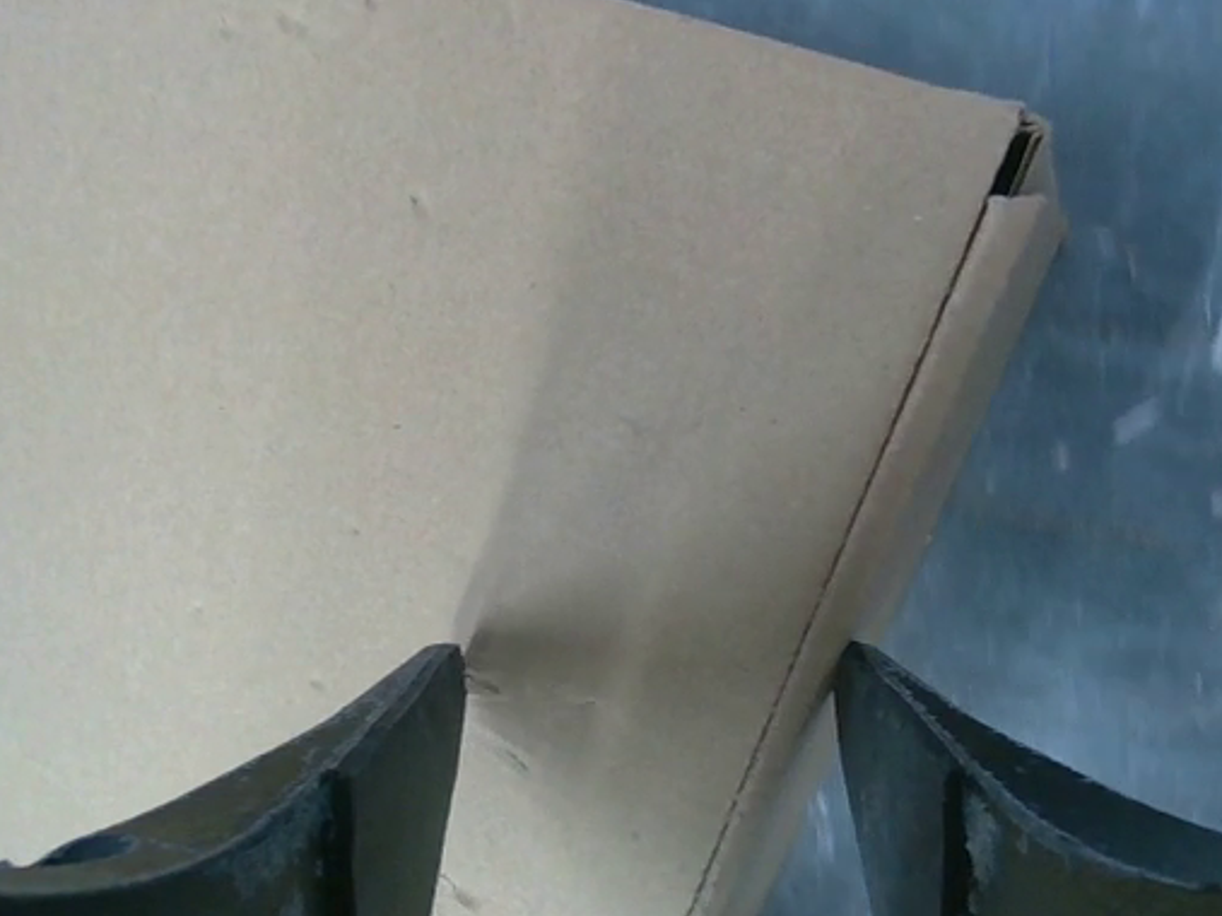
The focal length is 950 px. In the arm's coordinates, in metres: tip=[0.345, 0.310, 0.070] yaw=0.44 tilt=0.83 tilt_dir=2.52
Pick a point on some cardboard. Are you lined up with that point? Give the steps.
Cardboard: at (536, 321)
Going straight down, the gripper lands at: (644, 666)
Offset right in the picture: about -0.012 m
Offset up in the picture: about 0.053 m
Picture right, in the arm's axes = (cos(yaw), sin(yaw)) = (cos(0.44), sin(0.44)) = (0.905, 0.426)
Picture up, in the arm's axes = (-sin(yaw), cos(yaw)) = (-0.426, 0.905)
Move = offset right * picture right + offset up * picture up = -0.012 * (0.905, 0.426) + 0.053 * (-0.426, 0.905) = (-0.033, 0.043) m
Goal = tip + move = (0.345, 0.310) + (-0.033, 0.043) = (0.312, 0.353) m
Distance to move = sqrt((-0.033)^2 + 0.043^2) = 0.054 m
Lined up (within 0.02 m)? 0.054 >= 0.02, so no
